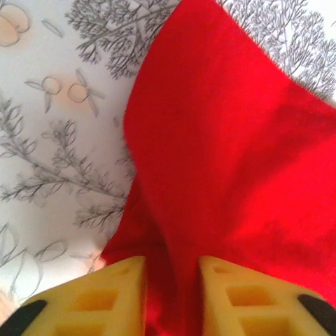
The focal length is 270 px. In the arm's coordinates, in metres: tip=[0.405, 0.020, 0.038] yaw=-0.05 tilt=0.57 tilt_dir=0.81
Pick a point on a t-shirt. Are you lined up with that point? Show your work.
T-shirt: at (248, 155)
Spot straight below the gripper: (172, 268)
Offset right in the image ≈ 0.042 m
Offset up in the image ≈ 0.039 m
Image right, in the arm's axes = (cos(yaw), sin(yaw)) = (cos(-0.05), sin(-0.05)) = (0.999, -0.050)
Image up, in the arm's axes = (-sin(yaw), cos(yaw)) = (0.050, 0.999)
Move = offset right × image right + offset up × image up = 0.042 × (0.999, -0.050) + 0.039 × (0.050, 0.999) = (0.044, 0.037) m
Goal = tip + move = (0.405, 0.020) + (0.044, 0.037) = (0.449, 0.057) m
Distance to move = √(0.044² + 0.037²) = 0.057 m
Lined up (within 0.02 m)? 0.057 ≥ 0.02, so no
